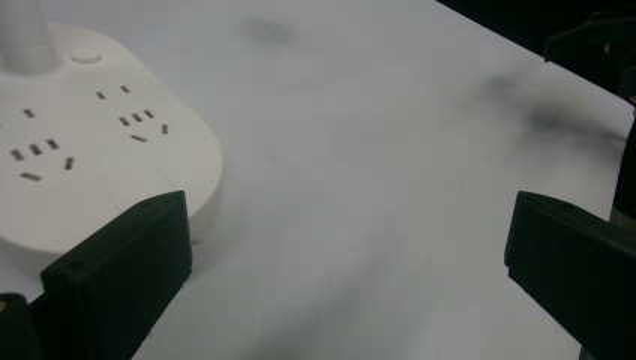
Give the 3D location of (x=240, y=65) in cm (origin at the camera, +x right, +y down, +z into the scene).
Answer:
(-6.7, -9.9, 28.0)

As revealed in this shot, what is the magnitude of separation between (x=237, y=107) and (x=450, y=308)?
0.638 ft

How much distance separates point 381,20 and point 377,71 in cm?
13.9

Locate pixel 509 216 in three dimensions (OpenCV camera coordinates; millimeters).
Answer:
(142, 27, 241)

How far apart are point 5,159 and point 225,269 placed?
0.102 m

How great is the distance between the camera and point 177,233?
3.23 inches

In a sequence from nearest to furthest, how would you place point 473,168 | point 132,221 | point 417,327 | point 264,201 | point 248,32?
point 132,221, point 417,327, point 264,201, point 473,168, point 248,32

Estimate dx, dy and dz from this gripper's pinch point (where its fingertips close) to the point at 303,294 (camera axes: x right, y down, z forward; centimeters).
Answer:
(-1.7, 5.0, 5.0)

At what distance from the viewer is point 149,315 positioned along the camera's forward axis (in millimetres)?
70

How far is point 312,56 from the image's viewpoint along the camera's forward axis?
0.322 metres

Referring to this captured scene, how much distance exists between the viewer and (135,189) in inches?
5.53

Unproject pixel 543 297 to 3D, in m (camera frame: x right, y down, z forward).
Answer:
(0.053, 0.028, 0.076)

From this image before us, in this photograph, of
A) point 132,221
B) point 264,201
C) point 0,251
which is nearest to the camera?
point 132,221

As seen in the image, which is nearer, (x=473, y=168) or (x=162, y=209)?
(x=162, y=209)

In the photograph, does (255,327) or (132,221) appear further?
(255,327)

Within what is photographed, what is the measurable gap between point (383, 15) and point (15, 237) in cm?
45.4

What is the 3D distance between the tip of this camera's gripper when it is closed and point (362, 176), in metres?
0.118

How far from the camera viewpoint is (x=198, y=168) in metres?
0.157

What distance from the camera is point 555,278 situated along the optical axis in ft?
0.242

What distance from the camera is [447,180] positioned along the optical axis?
0.251 meters

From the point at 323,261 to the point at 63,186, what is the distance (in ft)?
0.405

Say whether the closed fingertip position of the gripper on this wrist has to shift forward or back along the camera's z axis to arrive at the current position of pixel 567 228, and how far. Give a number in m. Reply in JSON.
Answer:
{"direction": "back", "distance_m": 0.042}

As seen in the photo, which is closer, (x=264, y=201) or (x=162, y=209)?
(x=162, y=209)

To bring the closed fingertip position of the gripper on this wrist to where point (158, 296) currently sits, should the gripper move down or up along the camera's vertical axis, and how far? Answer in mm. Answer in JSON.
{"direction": "down", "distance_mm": 19}

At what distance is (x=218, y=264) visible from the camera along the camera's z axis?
162 millimetres

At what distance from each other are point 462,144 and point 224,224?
8.62 inches

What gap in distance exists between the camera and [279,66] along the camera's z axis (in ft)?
0.966
